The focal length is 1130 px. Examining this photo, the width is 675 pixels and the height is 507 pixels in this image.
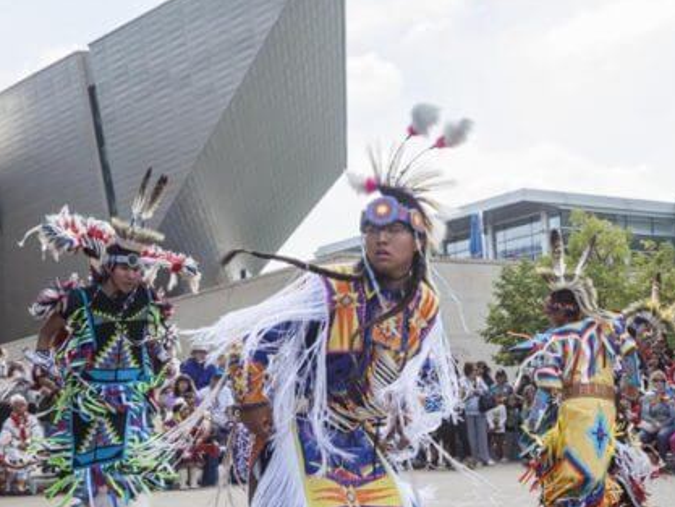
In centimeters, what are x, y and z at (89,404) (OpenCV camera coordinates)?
(-151, 92, 699)

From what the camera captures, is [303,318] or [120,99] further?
[120,99]

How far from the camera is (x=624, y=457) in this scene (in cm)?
893

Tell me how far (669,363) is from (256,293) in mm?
19012

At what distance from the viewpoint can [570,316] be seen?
7506 millimetres

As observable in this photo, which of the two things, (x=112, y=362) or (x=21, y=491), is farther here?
(x=21, y=491)

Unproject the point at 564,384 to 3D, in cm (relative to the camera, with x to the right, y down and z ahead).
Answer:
(152, 88, 745)

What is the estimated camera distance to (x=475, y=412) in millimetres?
19806

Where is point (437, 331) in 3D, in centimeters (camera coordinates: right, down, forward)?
(38, 29, 425)

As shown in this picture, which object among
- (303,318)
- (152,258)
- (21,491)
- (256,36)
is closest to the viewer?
(303,318)

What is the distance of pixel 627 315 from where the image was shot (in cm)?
869

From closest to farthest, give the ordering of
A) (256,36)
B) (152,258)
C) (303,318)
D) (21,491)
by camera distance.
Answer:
(303,318)
(152,258)
(21,491)
(256,36)

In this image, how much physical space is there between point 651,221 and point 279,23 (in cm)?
3671

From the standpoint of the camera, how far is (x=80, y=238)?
23.4ft

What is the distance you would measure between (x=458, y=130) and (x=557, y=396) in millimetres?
3955

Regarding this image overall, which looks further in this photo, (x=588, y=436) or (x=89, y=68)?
(x=89, y=68)

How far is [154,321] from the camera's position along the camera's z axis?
23.5ft

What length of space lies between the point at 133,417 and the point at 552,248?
9.91 feet

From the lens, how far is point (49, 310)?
722 centimetres

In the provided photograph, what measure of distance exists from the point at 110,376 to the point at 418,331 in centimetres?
339

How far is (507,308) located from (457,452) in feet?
47.2

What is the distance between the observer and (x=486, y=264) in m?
36.2

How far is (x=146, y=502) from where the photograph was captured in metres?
7.17
